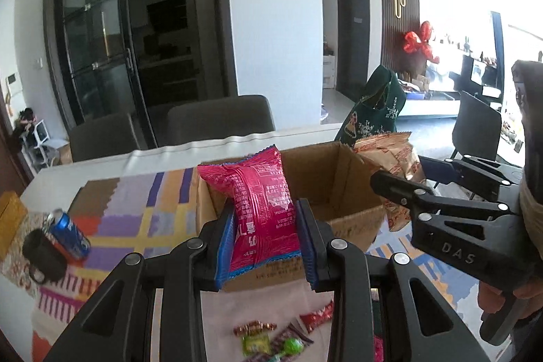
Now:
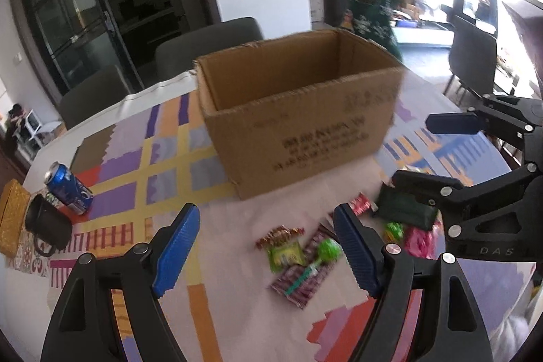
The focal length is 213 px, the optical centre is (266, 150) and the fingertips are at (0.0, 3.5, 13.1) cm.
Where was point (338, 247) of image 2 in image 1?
[300, 346]
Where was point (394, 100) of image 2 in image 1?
[377, 228]
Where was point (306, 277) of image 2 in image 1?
out of view
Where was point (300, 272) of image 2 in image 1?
[267, 358]
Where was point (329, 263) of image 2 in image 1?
[292, 355]
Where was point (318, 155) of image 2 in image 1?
[298, 270]
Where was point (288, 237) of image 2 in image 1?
[260, 330]
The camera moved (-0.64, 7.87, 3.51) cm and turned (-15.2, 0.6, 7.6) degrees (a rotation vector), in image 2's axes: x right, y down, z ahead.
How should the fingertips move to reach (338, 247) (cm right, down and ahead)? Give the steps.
Match in image 1: (300, 346)
Lens distortion: too large to triangulate
Depth by eye ≈ 20.0 cm
Right of the camera ≈ 7.6 cm
Down from the camera ≈ 10.3 cm
Offset = (right, down, depth) - fingertips = (7.6, 10.3, 20.0) - (0.0, 3.5, 13.1) = (7.6, 6.8, 6.9) cm
Between the fingers? no
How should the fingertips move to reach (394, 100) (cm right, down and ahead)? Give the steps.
Match in image 1: (377, 228)
Lens distortion: too large to triangulate
Depth by eye ≈ 22.4 cm
Right of the camera ≈ 15.9 cm
Down from the camera ≈ -6.2 cm
Offset = (right, down, depth) - fingertips = (15.9, -6.2, 22.4) - (0.0, 3.5, 13.1) = (15.9, -9.7, 9.3) cm
Between the fingers? no
